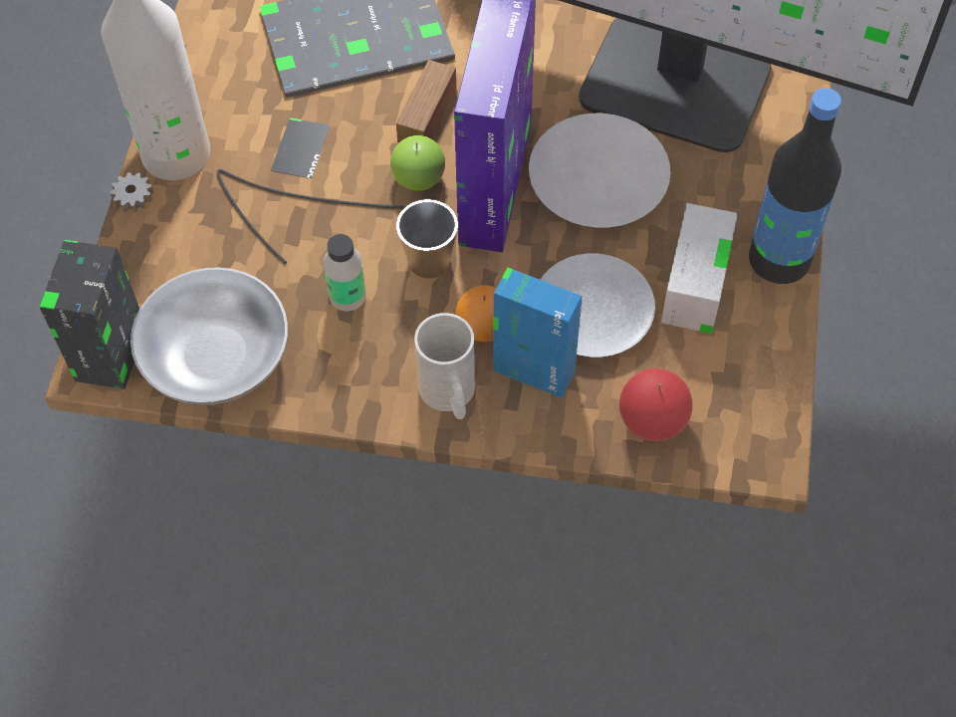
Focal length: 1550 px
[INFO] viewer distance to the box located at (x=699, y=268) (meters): 1.8
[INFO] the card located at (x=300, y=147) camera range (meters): 2.0
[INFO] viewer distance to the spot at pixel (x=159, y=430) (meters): 2.8
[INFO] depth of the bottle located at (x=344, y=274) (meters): 1.8
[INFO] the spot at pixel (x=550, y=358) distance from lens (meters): 1.7
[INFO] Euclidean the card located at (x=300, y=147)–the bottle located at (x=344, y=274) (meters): 0.3
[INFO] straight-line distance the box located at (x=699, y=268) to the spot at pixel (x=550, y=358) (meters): 0.2
